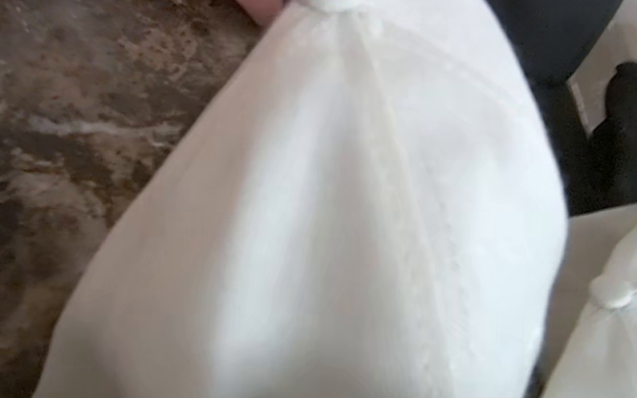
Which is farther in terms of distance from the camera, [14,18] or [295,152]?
[14,18]

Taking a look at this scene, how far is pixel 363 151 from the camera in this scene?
8.7cm

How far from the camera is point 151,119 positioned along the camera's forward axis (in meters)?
0.176

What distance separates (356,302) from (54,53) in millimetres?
127

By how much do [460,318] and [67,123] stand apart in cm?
12.6

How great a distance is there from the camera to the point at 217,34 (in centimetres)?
20.6

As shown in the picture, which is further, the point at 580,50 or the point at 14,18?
the point at 580,50

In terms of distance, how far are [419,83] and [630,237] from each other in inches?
7.50

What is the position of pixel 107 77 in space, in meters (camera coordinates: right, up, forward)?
(-0.068, 0.037, 0.170)

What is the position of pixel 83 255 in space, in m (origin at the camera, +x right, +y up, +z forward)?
(-0.066, -0.014, 0.151)

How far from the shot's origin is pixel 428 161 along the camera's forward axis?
0.088 meters

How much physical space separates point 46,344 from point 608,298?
0.623 ft

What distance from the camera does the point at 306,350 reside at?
0.282 ft

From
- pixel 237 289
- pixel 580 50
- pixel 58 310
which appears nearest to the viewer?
pixel 237 289

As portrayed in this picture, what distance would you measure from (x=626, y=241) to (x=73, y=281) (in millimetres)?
218

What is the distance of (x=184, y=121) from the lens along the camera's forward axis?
0.610ft

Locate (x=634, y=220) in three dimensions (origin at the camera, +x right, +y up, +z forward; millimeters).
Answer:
(152, -8, 262)

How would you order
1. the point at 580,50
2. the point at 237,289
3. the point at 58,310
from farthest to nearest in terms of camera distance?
the point at 580,50
the point at 58,310
the point at 237,289

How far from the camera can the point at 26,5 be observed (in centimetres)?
15.7

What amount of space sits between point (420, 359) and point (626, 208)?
23.8 cm

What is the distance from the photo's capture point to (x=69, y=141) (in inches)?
6.16

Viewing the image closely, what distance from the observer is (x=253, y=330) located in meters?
0.085

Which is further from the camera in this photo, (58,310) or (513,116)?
(58,310)
